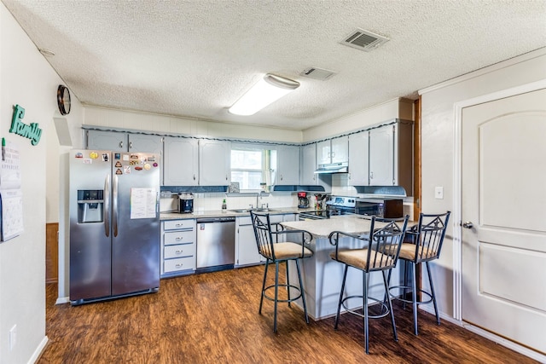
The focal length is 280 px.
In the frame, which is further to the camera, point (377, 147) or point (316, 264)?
point (377, 147)

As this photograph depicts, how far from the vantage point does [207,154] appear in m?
4.42

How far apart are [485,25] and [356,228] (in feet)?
5.90

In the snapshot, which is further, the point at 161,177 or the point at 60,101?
the point at 161,177

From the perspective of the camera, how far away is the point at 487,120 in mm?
2441

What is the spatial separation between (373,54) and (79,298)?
3.81m

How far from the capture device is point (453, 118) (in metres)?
2.70

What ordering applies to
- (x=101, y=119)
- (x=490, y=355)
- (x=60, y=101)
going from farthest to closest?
1. (x=101, y=119)
2. (x=60, y=101)
3. (x=490, y=355)

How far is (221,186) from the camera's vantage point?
4688mm

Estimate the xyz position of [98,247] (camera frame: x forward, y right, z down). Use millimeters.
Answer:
(3096, -1950, 734)

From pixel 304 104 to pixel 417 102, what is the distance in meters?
1.37

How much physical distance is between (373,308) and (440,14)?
2663 millimetres

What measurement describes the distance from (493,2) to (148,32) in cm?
217

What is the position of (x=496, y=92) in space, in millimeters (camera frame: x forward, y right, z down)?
(2383, 1927, -771)

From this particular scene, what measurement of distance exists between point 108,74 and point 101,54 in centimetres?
46

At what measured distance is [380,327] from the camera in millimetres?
2531

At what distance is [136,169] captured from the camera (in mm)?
3248

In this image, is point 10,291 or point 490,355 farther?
point 490,355

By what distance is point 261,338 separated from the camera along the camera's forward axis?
238 cm

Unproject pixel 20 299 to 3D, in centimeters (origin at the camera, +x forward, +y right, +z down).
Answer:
(184, -168, 78)

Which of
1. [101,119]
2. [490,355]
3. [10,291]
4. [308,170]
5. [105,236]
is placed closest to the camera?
[10,291]

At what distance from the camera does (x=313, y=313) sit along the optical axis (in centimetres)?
267

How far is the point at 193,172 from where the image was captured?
14.1 ft
